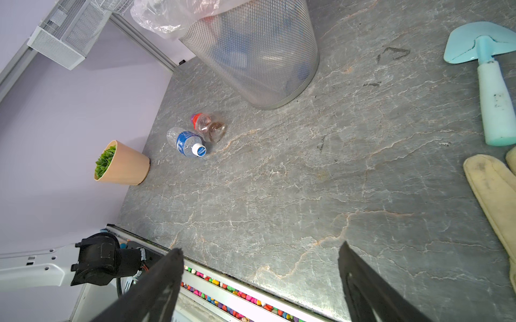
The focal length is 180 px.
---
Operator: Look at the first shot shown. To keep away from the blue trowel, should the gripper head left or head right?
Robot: Left.
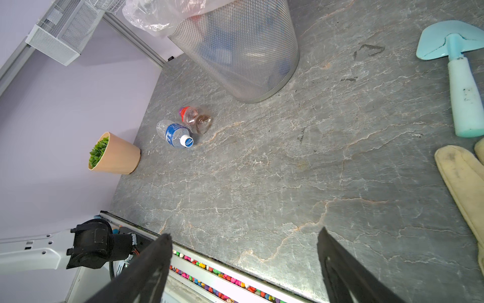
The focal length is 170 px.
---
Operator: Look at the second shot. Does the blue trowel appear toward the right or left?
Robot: Right.
